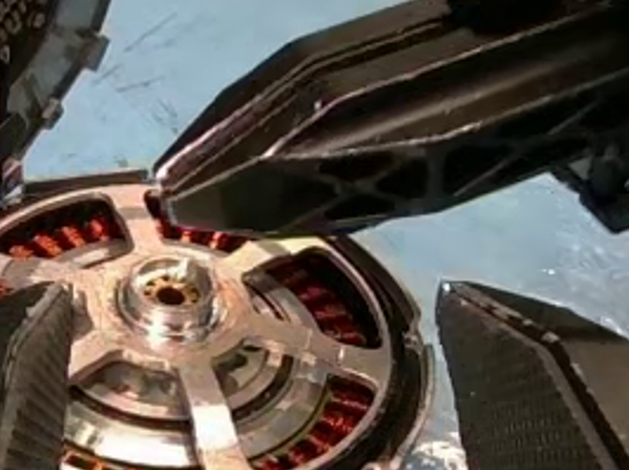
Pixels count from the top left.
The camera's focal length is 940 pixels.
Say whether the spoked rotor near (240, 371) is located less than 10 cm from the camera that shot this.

No

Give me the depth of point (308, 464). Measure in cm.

14.2 cm

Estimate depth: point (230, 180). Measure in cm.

13.8 cm

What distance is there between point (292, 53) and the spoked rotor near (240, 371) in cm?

5.3 cm

